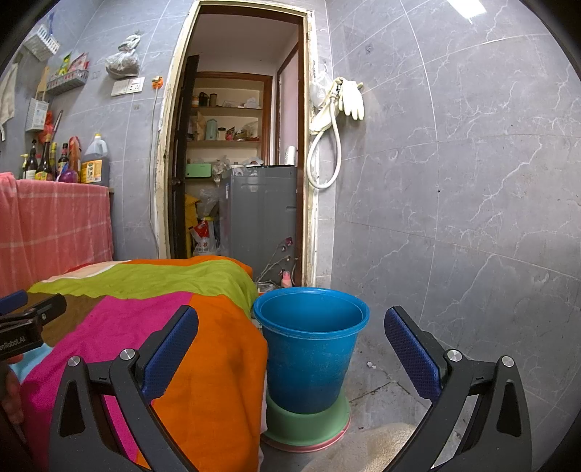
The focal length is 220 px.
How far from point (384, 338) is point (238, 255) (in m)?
0.959

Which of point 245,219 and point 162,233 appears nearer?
point 162,233

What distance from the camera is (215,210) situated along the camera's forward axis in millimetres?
1859

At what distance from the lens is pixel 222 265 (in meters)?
0.482

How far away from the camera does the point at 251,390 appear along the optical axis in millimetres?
222

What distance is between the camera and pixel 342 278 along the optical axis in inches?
41.84

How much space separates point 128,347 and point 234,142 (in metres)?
2.235

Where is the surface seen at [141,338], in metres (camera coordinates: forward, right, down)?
(0.207, -0.176, 0.116)

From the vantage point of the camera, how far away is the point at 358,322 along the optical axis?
0.476 m

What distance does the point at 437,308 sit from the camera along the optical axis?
0.543 metres

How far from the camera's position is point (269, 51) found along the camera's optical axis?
172.1 cm

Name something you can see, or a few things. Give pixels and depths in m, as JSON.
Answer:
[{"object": "blue plastic bin", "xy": [310, 345], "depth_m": 0.380}, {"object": "floor", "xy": [370, 365], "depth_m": 0.780}]

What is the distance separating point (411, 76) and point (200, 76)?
83.51 inches

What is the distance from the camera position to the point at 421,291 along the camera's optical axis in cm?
60.7

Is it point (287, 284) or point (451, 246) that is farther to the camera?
point (287, 284)

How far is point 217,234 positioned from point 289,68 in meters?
1.676

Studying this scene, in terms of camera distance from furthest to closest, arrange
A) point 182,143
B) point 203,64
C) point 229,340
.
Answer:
point 203,64 > point 182,143 > point 229,340

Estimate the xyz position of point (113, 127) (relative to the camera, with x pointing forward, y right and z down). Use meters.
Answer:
(0.667, -0.782, -0.513)
